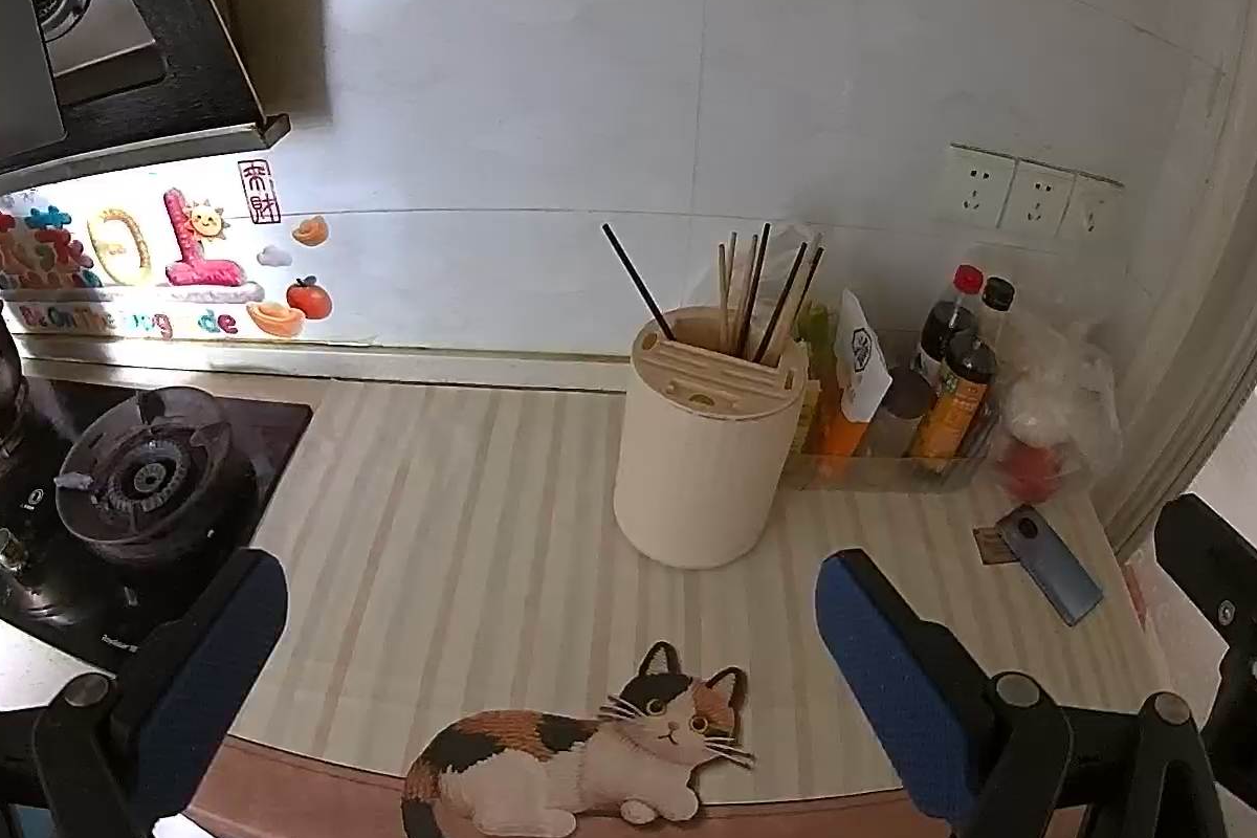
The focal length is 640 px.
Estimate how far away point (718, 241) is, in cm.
62.9
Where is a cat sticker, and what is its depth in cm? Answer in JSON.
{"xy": [516, 771], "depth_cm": 42.7}
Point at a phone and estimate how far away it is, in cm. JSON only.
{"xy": [1068, 587], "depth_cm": 49.3}
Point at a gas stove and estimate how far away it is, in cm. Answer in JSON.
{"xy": [97, 544], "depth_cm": 52.6}
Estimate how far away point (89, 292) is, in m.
0.758
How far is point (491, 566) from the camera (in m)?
0.580
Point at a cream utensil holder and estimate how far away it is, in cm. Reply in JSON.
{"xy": [708, 421], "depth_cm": 45.3}
